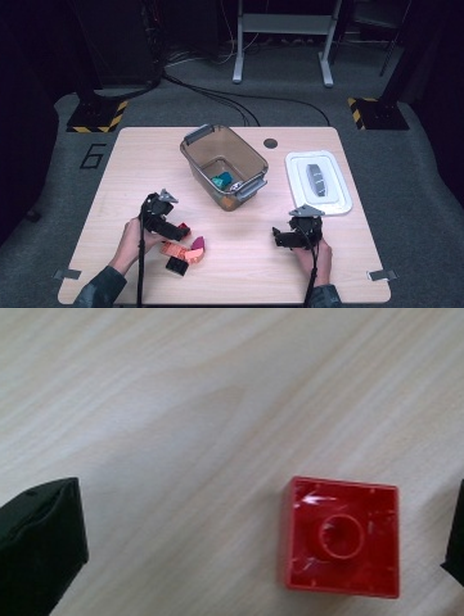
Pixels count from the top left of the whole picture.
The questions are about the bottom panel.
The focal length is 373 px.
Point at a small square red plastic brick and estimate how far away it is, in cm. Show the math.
Position in the image: (342, 538)
Edge pixels: (285, 532), (398, 542)
Apparent size = sqrt((398 - 285)**2 + (542 - 532)**2) = 113 px
Actual size ~ 3.3 cm
Depth = focal length * actual size / apparent size = 373 * 3.3 / 113 = 10.9 cm
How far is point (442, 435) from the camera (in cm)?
13.7
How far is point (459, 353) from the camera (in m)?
0.15
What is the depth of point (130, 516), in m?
0.13
